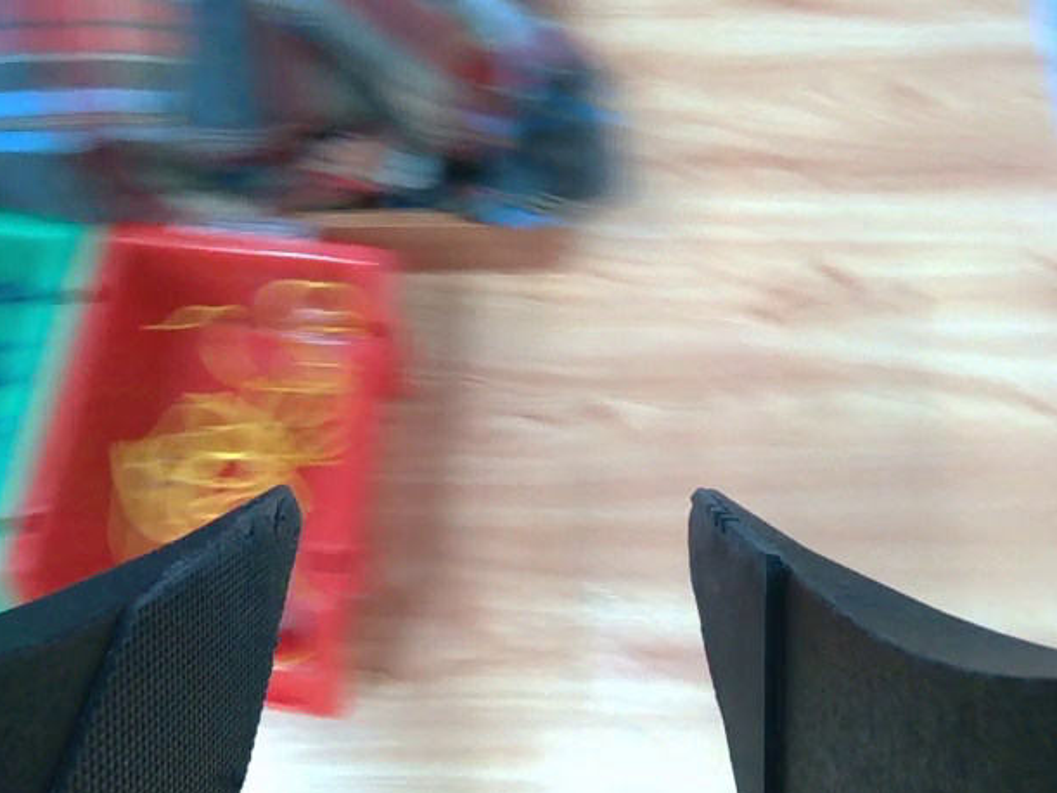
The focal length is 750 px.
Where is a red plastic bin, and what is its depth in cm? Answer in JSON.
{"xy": [182, 345], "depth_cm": 35.7}
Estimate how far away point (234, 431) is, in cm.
34.7
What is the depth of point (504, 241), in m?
0.351
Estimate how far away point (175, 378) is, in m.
0.353
